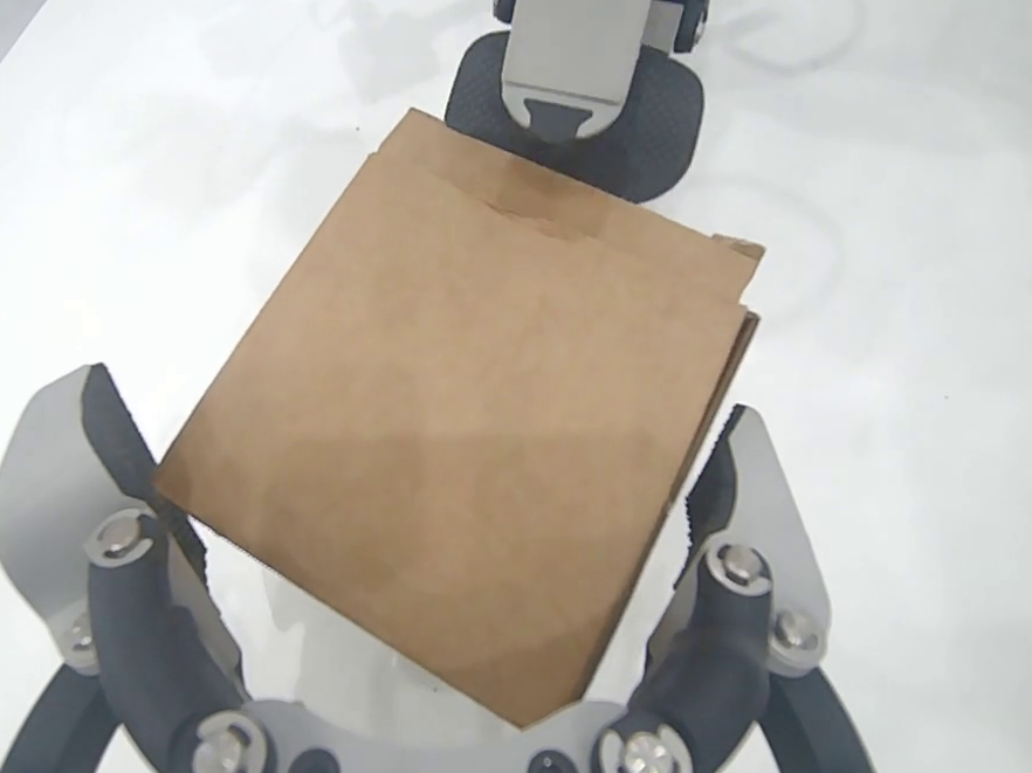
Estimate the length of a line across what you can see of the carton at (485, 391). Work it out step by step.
Actual span ≈ 8.0 cm
Edges: (289, 269), (670, 507)
Apparent span = √((670 - 289)² + (507 - 269)²) = 449 px
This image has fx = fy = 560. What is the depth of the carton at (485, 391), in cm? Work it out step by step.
Distance = focal length · actual span / apparent span = 560 · 8.0 / 449 = 10.0 cm
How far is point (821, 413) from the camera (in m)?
0.170
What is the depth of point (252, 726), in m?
0.058
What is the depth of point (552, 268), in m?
0.103
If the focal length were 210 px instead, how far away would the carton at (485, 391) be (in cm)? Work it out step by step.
Distance = focal length · actual span / apparent span = 210 · 8.0 / 449 = 3.7 cm
